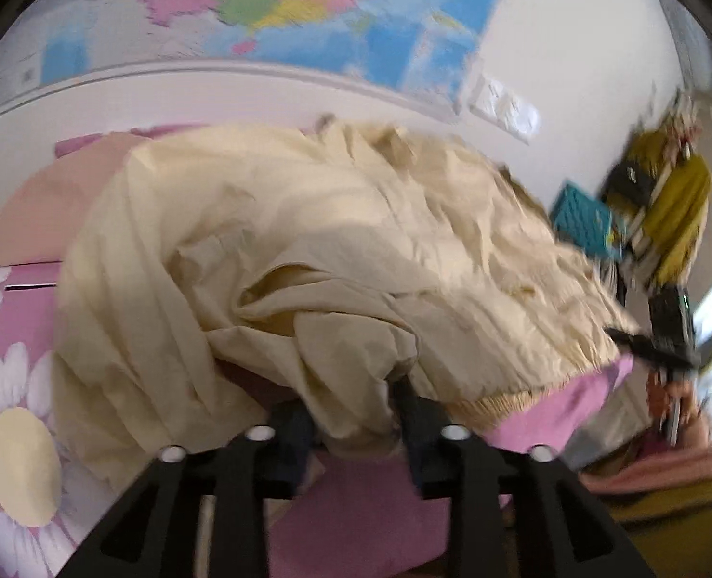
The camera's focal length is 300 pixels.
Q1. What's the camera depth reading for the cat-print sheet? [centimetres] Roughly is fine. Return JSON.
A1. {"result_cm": null}

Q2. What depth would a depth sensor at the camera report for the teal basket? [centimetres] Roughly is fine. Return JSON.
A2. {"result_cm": 76}

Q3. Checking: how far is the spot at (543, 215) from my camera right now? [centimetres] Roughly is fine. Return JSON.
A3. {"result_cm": 52}

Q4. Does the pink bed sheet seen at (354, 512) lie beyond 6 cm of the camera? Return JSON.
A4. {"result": true}

